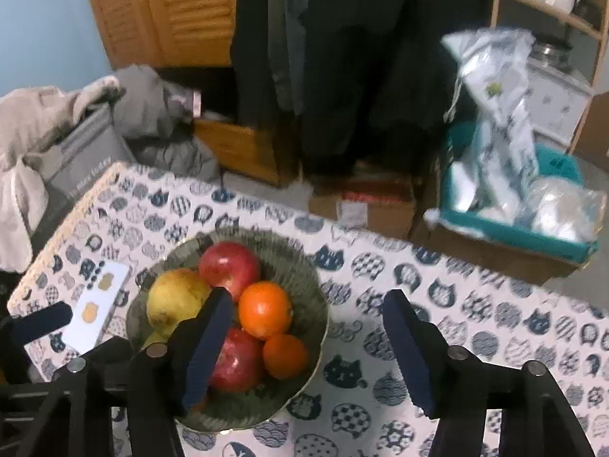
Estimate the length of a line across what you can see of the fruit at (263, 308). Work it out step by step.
Actual size ≈ 5.6 cm
Opposite edges: (255, 283), (273, 335)
Size in the image = √((273 − 255)² + (335 − 283)²) = 55 px
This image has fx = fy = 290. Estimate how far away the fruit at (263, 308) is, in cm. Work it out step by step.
Distance = focal length × actual size / size in the image = 290 × 5.6 / 55 = 29.5 cm
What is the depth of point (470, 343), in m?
0.279
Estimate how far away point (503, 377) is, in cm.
6.4
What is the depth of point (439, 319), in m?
0.299
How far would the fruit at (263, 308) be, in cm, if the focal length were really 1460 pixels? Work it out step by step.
Distance = focal length × actual size / size in the image = 1460 × 5.6 / 55 = 148.7 cm
